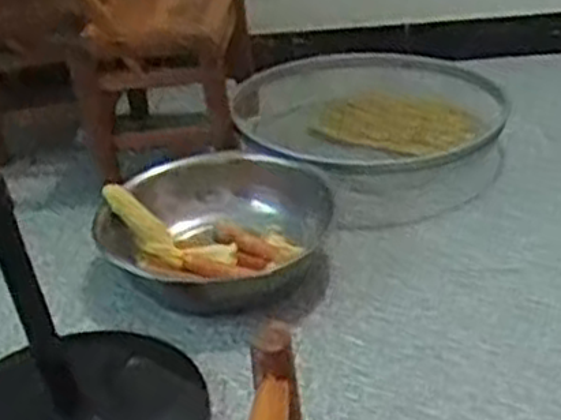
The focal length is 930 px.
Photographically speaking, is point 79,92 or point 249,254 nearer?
point 249,254

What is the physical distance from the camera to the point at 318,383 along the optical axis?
1230mm

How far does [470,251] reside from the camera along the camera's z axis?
146.3cm

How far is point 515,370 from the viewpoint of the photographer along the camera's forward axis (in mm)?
1246

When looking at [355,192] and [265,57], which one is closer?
[355,192]

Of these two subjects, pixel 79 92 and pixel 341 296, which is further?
pixel 79 92

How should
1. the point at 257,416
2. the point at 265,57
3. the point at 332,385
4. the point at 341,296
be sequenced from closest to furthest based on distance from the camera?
the point at 257,416
the point at 332,385
the point at 341,296
the point at 265,57

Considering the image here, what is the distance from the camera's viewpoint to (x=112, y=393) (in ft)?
4.04

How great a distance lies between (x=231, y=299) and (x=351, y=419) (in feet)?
0.84

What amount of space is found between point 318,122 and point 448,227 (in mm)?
383

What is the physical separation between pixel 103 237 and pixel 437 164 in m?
0.55

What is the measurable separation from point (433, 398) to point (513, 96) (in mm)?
788

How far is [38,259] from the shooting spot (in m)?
1.52

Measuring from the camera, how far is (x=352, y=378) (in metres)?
1.25

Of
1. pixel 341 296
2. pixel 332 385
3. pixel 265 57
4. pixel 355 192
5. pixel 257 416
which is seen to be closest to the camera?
pixel 257 416

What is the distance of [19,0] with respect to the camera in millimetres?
1520

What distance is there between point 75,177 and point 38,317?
0.60m

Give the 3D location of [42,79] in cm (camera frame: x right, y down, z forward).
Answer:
(-41.9, -23.0, 162.6)

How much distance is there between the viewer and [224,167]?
1.50 m

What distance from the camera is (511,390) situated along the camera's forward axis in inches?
47.97

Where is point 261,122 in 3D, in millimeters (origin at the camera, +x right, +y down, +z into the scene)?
(-37, -166, 1763)

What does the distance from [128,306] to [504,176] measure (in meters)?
0.68

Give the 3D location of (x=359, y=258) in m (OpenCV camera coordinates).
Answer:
(0.121, 0.075, 1.447)
